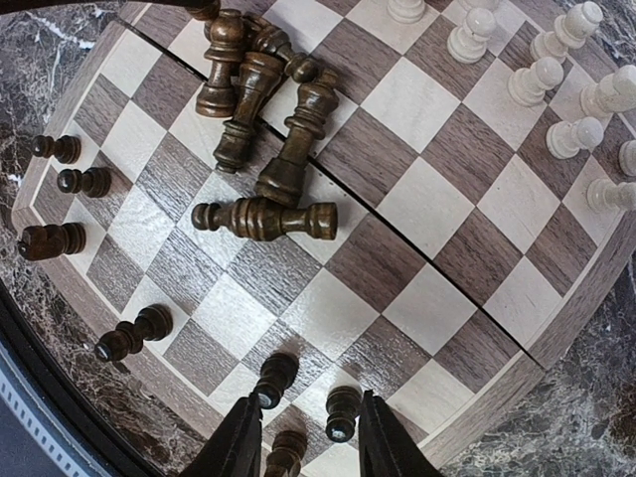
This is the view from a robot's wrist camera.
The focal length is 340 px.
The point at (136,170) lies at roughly 5.7 in from the camera.
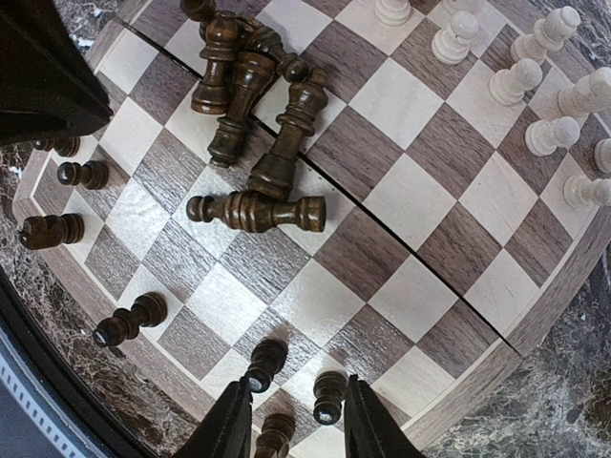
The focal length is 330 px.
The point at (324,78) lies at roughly 4.6 in from the camera.
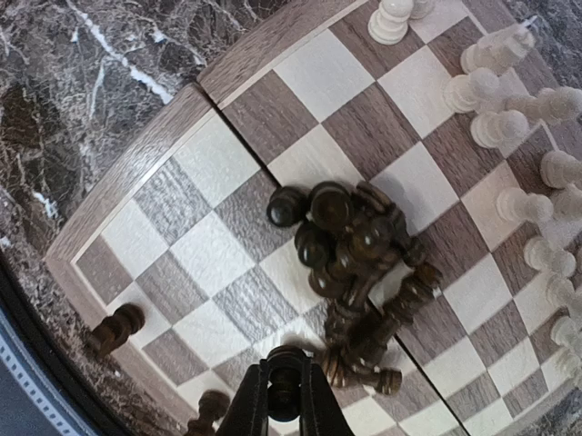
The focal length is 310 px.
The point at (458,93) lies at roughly 4.1 in from the camera.
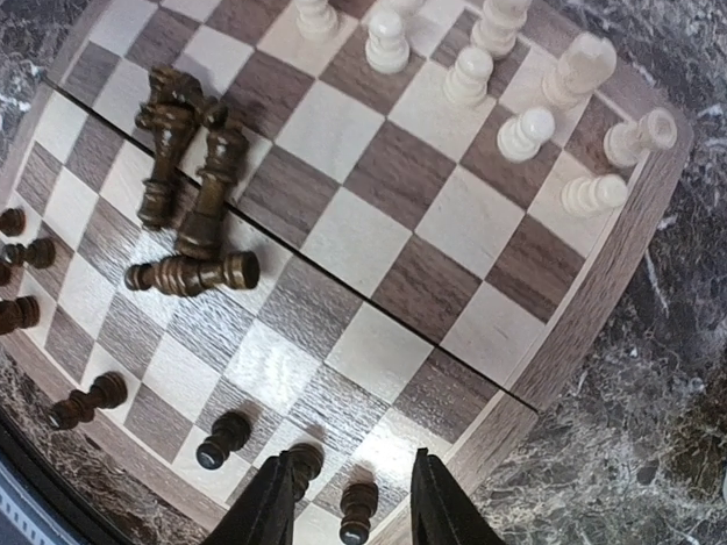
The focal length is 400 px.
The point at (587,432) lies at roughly 6.6 in from the camera.
